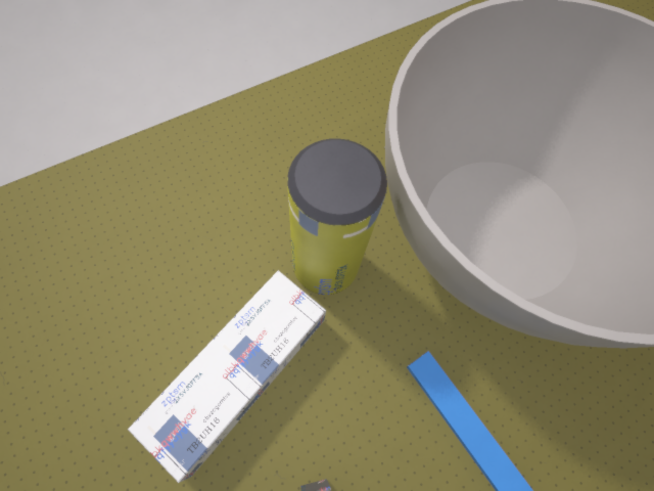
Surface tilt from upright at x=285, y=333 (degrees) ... 90°
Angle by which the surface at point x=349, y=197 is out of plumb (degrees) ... 90°
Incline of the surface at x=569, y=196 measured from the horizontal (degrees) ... 53°
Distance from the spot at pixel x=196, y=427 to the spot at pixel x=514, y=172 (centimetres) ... 33.1 cm
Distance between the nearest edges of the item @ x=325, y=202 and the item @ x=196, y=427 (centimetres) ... 1.0 cm
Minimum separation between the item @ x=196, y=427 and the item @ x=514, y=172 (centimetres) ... 7.3 cm
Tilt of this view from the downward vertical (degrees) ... 23°
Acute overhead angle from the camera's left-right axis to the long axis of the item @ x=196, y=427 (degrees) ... 50°
